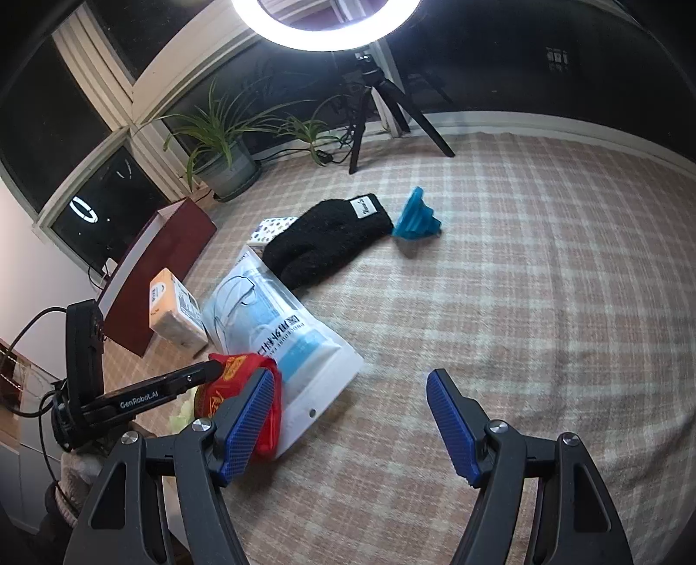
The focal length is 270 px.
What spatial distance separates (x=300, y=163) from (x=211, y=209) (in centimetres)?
26.2

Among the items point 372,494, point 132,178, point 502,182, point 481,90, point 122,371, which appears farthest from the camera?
point 132,178

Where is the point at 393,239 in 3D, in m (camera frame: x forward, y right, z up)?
(0.313, 0.054, 0.071)

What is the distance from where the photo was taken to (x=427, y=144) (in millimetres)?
410

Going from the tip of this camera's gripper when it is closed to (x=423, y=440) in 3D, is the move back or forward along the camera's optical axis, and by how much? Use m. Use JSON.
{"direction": "forward", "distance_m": 0.058}

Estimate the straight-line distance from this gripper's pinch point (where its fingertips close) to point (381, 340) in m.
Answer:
0.125

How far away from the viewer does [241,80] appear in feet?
1.412

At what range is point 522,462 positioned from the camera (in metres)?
0.051

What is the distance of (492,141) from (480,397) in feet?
1.384

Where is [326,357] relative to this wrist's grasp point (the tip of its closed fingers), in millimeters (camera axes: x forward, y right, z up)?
(104, -21, -15)

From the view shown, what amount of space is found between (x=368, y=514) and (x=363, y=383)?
12.0 centimetres

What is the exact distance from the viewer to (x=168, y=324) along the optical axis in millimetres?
275

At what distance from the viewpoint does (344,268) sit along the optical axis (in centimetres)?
31.5

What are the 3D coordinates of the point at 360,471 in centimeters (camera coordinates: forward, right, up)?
(18.9, 1.0, -14.3)

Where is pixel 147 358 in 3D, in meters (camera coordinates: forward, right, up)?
(0.380, -0.366, -0.109)

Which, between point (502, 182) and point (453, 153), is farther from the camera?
point (453, 153)

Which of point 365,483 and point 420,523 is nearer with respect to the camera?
point 420,523

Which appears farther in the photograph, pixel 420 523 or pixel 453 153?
pixel 453 153

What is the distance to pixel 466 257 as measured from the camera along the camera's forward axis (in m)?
0.262

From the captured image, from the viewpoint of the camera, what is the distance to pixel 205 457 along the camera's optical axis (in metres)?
0.056

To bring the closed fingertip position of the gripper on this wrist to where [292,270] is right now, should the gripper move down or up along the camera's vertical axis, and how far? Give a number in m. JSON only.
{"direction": "up", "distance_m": 0.069}

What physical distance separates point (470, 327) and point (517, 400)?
0.079 meters

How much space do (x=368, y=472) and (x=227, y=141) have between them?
637mm

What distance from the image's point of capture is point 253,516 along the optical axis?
18.9 cm

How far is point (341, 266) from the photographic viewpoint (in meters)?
0.319

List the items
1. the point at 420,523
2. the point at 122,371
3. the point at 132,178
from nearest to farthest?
the point at 420,523, the point at 122,371, the point at 132,178

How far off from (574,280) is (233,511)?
0.422 meters
